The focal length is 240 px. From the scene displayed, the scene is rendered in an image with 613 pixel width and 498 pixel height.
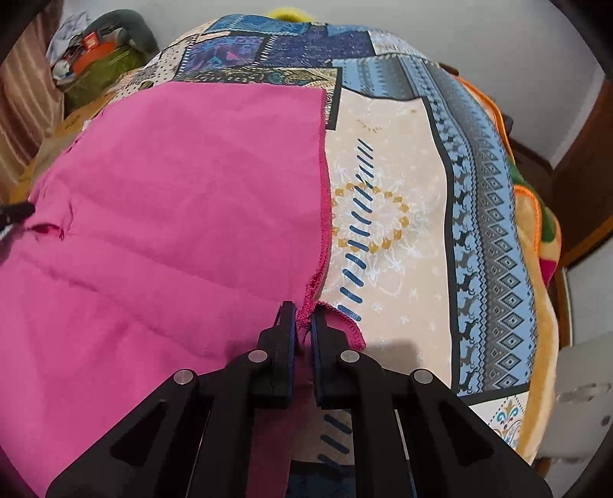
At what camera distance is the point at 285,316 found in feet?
0.33

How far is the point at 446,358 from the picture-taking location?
104 millimetres

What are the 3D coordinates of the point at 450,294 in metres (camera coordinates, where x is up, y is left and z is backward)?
(-0.025, -0.092, -0.122)

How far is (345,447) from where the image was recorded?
7.8 cm

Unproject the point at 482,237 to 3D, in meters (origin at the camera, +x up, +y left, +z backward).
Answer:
(0.012, -0.136, -0.136)

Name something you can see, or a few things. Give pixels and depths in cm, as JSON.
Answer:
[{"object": "patchwork bedspread", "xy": [402, 161], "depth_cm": 16.5}]

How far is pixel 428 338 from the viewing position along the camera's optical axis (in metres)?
0.11

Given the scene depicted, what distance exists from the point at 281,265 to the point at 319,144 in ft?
0.34

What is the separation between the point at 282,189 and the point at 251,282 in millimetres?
59

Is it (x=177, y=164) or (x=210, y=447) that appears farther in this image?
(x=177, y=164)

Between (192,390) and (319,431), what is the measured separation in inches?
2.33

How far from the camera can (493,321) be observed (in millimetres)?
113

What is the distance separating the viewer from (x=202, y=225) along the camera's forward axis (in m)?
0.13

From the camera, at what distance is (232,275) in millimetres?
118

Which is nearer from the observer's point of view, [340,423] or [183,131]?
[340,423]

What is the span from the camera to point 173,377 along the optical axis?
0.213 ft

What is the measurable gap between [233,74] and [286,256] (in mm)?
225
